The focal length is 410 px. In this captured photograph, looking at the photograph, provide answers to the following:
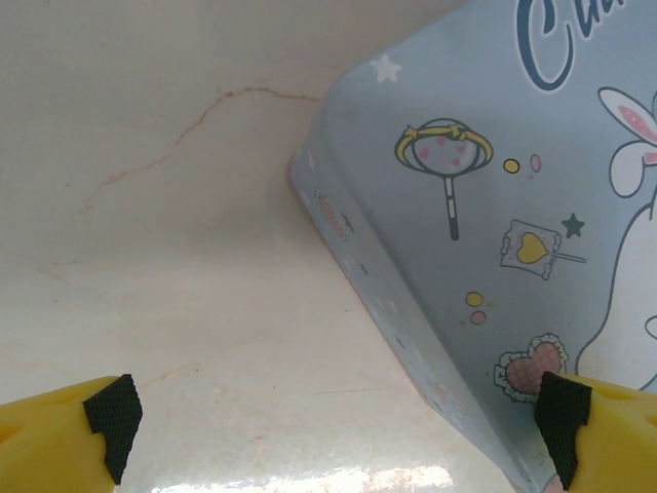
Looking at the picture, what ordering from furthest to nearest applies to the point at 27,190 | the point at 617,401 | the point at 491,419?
the point at 27,190 → the point at 491,419 → the point at 617,401

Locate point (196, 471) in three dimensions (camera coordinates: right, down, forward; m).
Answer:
(-0.049, 0.083, 0.148)

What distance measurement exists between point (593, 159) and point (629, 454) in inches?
3.05

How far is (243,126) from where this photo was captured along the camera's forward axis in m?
0.15

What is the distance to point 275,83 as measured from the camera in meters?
0.15

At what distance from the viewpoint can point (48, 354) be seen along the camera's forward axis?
0.446 feet

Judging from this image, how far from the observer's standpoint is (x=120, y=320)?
0.462 ft

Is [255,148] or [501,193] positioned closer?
[501,193]

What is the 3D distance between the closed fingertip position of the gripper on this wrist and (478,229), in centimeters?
5.3

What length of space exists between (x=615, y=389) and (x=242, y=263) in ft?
0.38

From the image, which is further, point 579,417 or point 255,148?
point 255,148

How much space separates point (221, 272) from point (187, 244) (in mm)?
16

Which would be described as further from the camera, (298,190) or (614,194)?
(298,190)

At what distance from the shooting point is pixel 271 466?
0.505ft

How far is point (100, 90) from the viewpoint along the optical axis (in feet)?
0.45

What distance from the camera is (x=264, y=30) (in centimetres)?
14.9

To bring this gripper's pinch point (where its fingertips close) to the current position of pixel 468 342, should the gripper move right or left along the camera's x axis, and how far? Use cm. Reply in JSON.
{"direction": "right", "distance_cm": 3.2}

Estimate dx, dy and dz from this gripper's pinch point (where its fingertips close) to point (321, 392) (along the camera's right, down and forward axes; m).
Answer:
(-0.004, 0.023, 0.064)

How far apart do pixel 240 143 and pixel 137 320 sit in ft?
0.24

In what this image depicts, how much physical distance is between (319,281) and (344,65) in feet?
0.28

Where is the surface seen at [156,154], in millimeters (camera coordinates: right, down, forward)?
(-61, -32, 142)

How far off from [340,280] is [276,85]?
3.06 inches

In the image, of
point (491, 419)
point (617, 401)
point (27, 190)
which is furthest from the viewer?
point (27, 190)

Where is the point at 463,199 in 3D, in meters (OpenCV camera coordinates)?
(0.033, -0.011, 0.100)

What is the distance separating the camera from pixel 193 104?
144 mm

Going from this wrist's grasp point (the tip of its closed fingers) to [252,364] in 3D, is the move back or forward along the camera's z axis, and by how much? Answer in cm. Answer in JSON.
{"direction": "forward", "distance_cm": 5.8}

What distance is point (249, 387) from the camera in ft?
0.50
